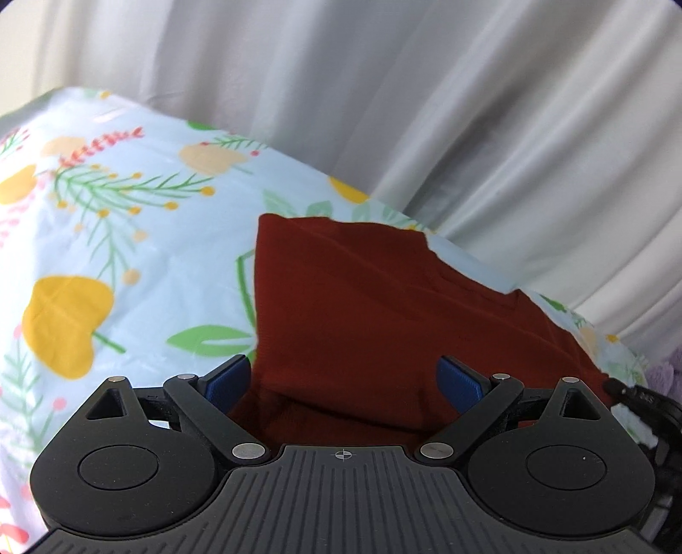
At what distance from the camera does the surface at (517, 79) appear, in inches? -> I'd estimate 11.0 inches.
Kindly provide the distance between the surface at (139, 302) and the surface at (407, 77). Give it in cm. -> 34.2 centimeters or so.
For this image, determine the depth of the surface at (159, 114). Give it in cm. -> I'd say 31.8 centimeters.
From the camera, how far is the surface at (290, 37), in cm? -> 27.4 centimeters, roughly.
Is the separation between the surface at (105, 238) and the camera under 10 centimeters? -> no
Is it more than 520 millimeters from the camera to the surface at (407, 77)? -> no
